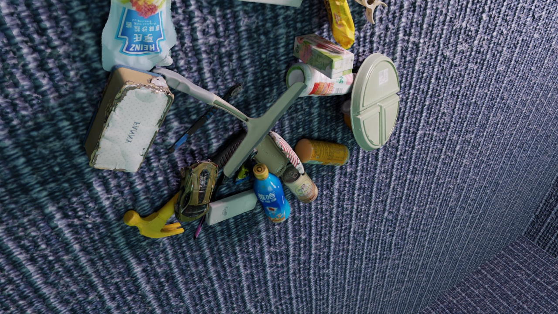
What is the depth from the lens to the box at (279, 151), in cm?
88.8
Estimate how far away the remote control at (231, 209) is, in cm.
92.4
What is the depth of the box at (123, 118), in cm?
63.8
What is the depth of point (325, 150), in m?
0.95
